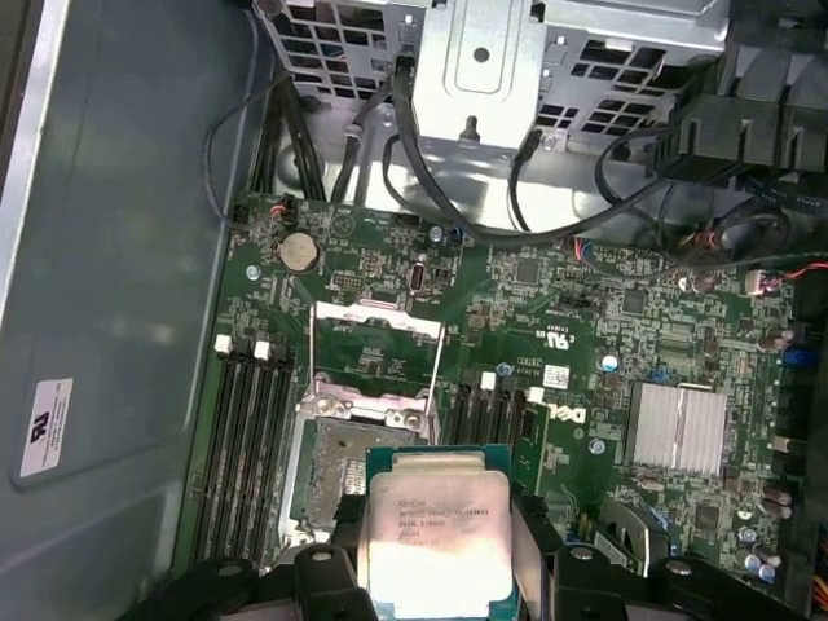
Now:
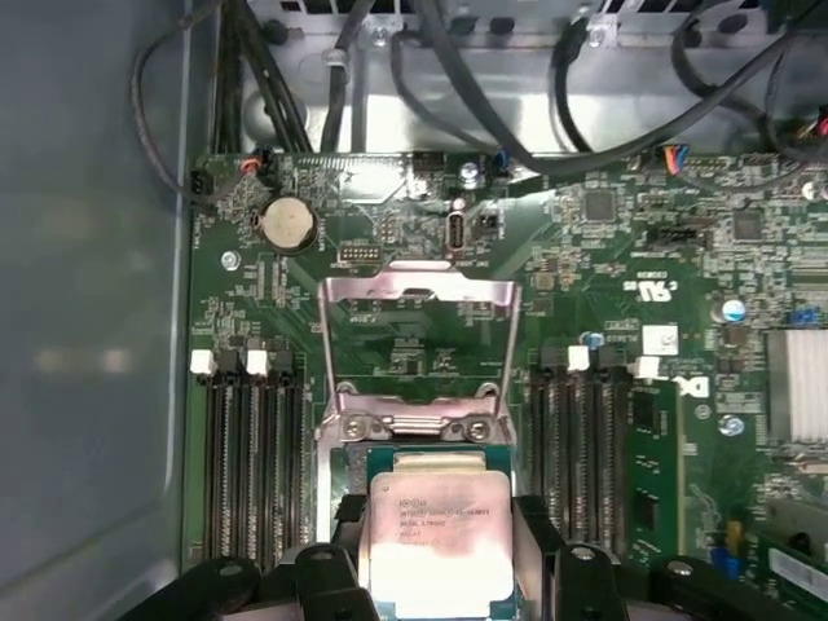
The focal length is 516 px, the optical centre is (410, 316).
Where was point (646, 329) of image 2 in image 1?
[547, 367]
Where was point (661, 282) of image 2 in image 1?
[563, 335]
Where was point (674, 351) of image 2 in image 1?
[565, 386]
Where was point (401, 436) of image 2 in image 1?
[357, 418]
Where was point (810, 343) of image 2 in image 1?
[662, 396]
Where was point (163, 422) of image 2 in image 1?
[189, 382]
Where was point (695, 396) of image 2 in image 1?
[575, 421]
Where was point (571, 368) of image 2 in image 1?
[482, 386]
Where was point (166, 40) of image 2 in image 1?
[231, 115]
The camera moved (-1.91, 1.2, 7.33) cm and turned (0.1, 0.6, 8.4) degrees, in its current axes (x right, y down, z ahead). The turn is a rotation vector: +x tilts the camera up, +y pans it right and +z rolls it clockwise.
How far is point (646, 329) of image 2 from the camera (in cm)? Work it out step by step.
Same point in image 1: (547, 367)
Lens distortion: small
Corrected for the turn = (547, 367) rotated by (-0.1, -0.6, -8.4) degrees = (547, 348)
Disparity in x = 547 - 646 = -99 px
Pixels from centre = 547 - 410 = 137 px
Depth = (focal length * move right - pixels from centre * move ahead) / disparity = (516 * (-1.91) - 137 * 7.33) / (-99) = (-985.56 - 1004.21) / (-99) = -1989.77 / (-99) = 20.1 cm
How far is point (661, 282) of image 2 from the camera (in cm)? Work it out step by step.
Same point in image 1: (563, 335)
Lens distortion: small
Corrected for the turn = (563, 335) rotated by (-0.1, -0.6, -8.4) degrees = (558, 314)
Disparity in x = 558 - 661 = -103 px
Pixels from centre = 558 - 410 = 148 px
Depth = (focal length * move right - pixels from centre * move ahead) / disparity = (516 * (-1.91) - 148 * 7.33) / (-103) = (-985.56 - 1084.84) / (-103) = -2070.4 / (-103) = 20.1 cm
